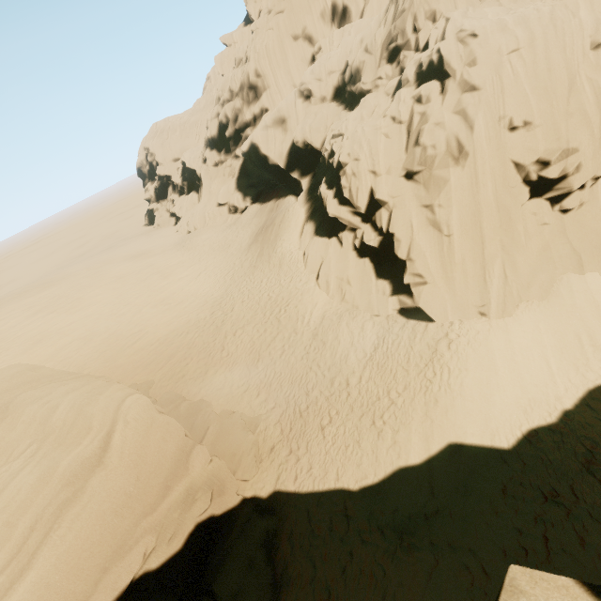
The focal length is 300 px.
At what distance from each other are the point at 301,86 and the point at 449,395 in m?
28.4

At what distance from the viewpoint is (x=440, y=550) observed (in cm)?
793

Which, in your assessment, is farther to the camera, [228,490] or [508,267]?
[508,267]

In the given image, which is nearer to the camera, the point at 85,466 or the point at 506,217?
the point at 85,466

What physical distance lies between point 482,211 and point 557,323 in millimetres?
5165

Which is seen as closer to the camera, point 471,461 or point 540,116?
point 471,461

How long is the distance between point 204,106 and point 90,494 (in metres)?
61.3

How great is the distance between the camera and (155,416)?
31.4 ft

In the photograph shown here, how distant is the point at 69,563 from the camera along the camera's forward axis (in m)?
7.00

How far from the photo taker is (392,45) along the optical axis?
19000 mm

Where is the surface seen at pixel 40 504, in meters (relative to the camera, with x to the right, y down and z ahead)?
(-6.46, 5.08, 7.47)

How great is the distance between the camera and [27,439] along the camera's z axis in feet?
28.9

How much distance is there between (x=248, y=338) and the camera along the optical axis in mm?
16594

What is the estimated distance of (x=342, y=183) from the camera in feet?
57.5

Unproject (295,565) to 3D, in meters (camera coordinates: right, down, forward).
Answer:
(-0.15, 7.52, 8.52)

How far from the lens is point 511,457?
8.70 meters

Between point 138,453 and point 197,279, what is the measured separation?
17.8 m

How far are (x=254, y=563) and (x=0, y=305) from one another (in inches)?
1240

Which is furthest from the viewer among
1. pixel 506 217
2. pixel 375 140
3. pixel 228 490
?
pixel 375 140

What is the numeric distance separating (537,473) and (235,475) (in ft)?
30.8

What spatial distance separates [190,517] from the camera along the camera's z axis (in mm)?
8867

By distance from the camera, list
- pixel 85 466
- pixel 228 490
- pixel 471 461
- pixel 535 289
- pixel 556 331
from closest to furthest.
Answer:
pixel 85 466 → pixel 471 461 → pixel 228 490 → pixel 556 331 → pixel 535 289

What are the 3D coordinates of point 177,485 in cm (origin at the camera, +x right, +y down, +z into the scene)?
(-367, 551, 892)
